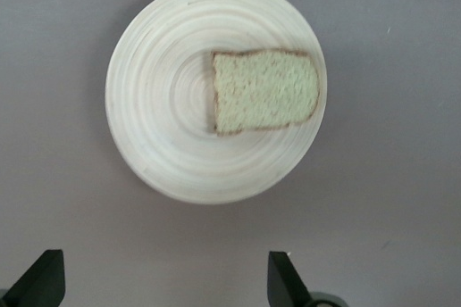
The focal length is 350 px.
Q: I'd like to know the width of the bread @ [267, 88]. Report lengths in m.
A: Around 0.138 metres
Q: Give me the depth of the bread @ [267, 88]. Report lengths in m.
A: Around 0.472 metres
